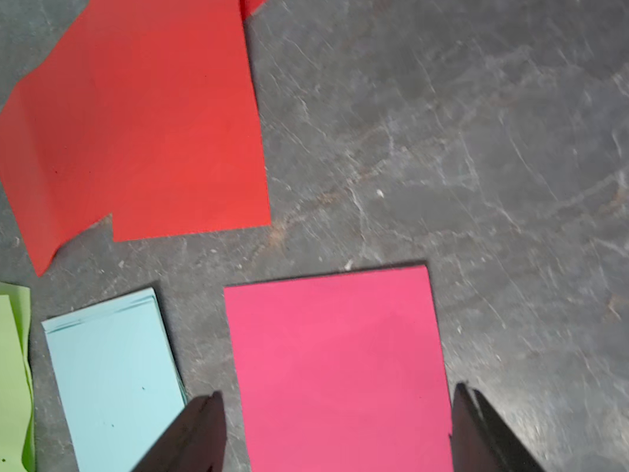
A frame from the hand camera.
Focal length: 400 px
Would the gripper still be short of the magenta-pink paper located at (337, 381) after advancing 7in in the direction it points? no
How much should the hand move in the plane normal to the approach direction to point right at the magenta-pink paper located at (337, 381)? right: 0.1in, down: 4.8in
